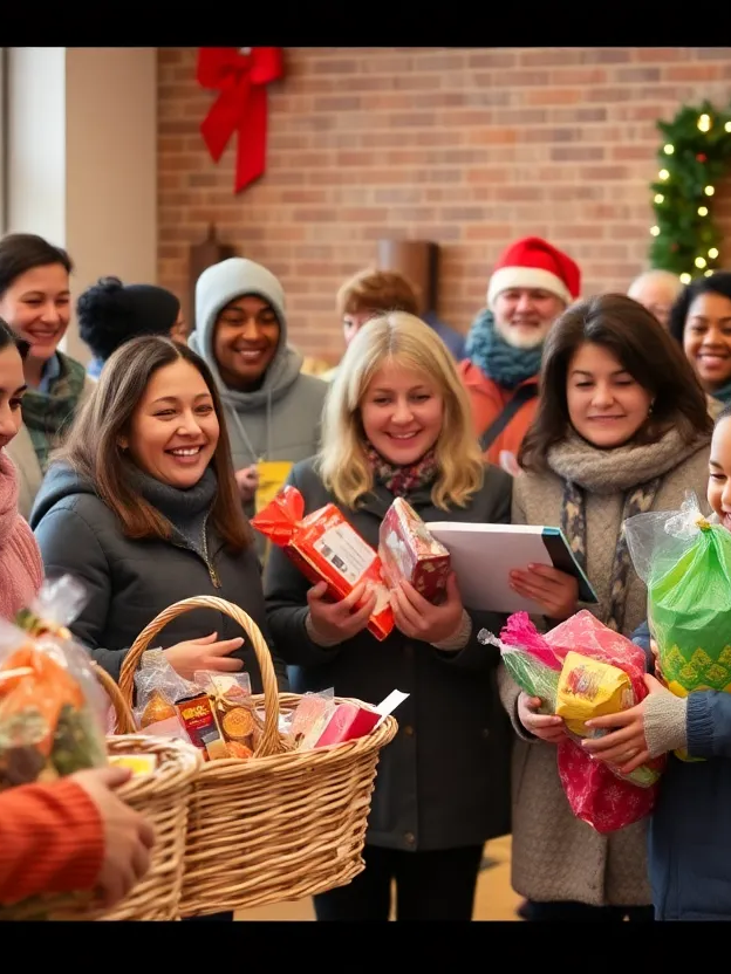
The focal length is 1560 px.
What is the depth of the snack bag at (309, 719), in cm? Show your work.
Endpoints: (329, 688), (298, 749)
Real size ≈ 9.9 cm
Apparent size = √((329 - 298)² + (749 - 688)²) = 68 px
Depth = focal length × real size / apparent size = 1560 × 9.9 / 68 = 227.1 cm
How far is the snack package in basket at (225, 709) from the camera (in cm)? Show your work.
Endpoints: (213, 671), (251, 756)
Real size ≈ 13.2 cm
Apparent size = √((251 - 213)² + (756 - 671)²) = 93 px
Depth = focal length × real size / apparent size = 1560 × 13.2 / 93 = 221.4 cm
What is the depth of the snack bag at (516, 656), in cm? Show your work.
Endpoints: (482, 630), (552, 714)
Real size ≈ 16.9 cm
Apparent size = √((552 - 482)² + (714 - 630)²) = 109 px
Depth = focal length × real size / apparent size = 1560 × 16.9 / 109 = 241.9 cm
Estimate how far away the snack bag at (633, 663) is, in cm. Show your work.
Endpoints: (585, 609), (626, 778)
Real size ≈ 26.3 cm
Apparent size = √((626 - 585)² + (778 - 609)²) = 174 px
Depth = focal length × real size / apparent size = 1560 × 26.3 / 174 = 235.8 cm
